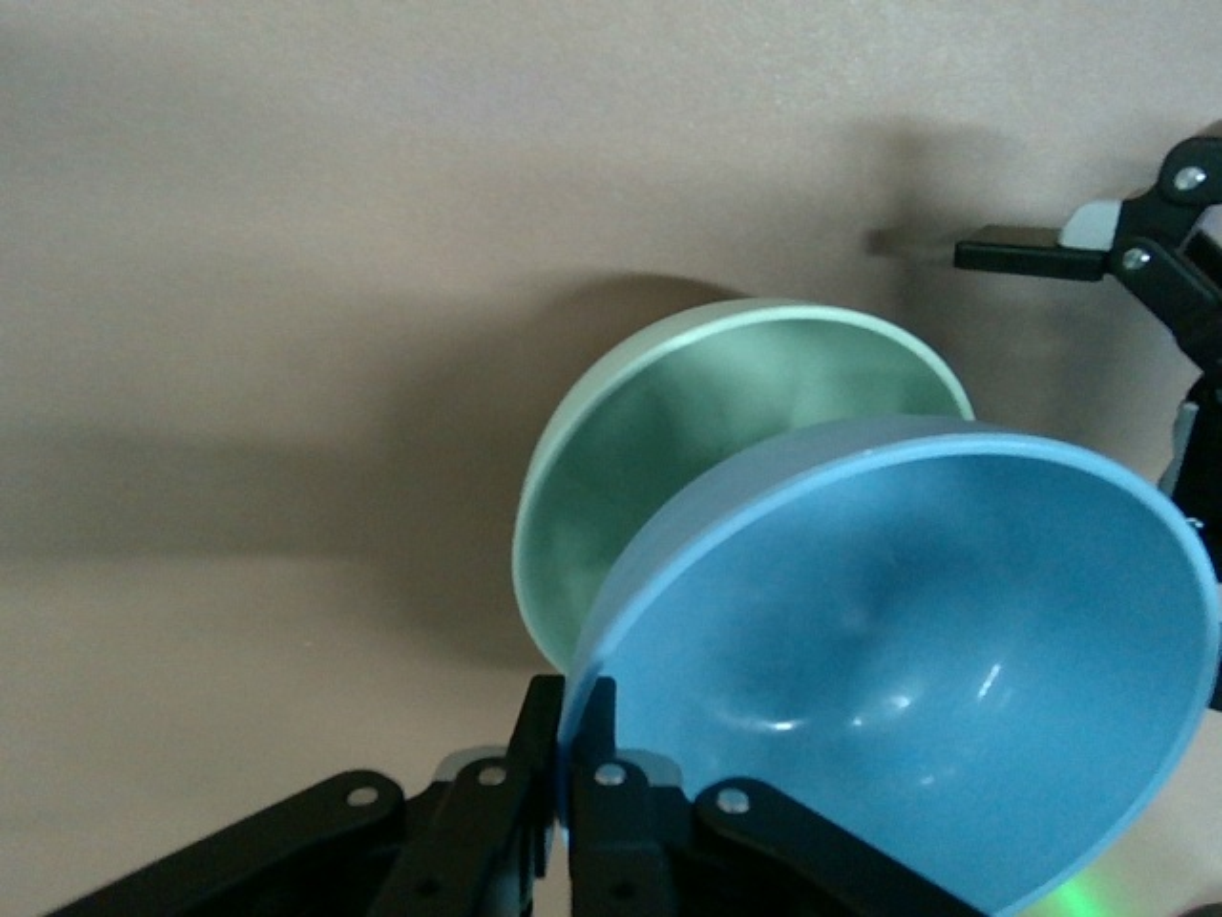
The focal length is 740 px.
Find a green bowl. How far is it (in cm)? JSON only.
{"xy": [722, 377], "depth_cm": 22.1}
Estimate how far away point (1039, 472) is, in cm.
15.2
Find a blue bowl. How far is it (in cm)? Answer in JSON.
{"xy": [936, 625], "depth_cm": 18.8}
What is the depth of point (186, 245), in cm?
18.7
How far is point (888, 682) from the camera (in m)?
0.194
